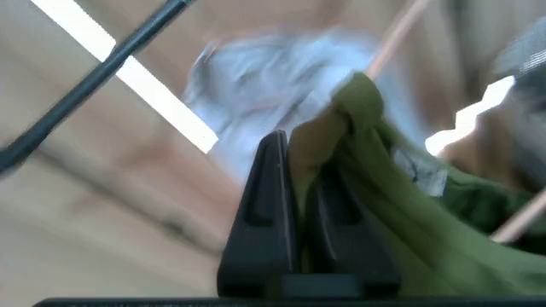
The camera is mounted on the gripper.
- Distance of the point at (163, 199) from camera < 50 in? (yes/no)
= Yes.
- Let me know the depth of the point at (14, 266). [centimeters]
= 68.6
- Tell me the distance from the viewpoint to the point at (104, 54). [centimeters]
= 51.8
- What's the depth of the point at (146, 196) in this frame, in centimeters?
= 71.0
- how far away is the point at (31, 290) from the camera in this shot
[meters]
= 0.741
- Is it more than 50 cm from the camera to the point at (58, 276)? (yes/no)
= Yes.
